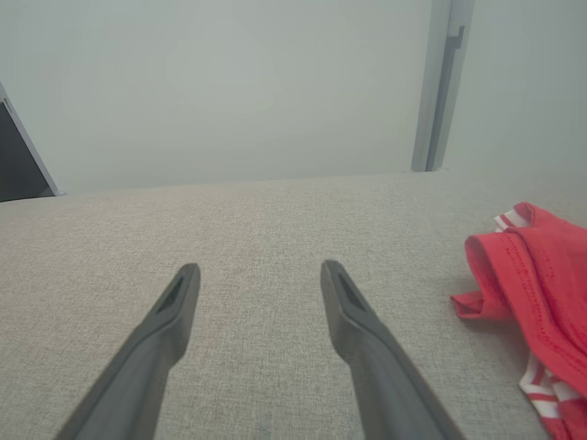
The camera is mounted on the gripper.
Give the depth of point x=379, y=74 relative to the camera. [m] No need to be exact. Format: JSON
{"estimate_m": 0.63}
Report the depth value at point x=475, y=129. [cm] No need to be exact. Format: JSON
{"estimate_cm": 68}
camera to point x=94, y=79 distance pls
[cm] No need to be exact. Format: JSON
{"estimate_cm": 67}
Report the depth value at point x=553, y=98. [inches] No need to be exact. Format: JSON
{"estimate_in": 25}
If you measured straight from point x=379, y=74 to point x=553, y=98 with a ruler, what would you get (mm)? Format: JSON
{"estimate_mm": 333}
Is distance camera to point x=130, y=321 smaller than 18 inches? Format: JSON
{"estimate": true}
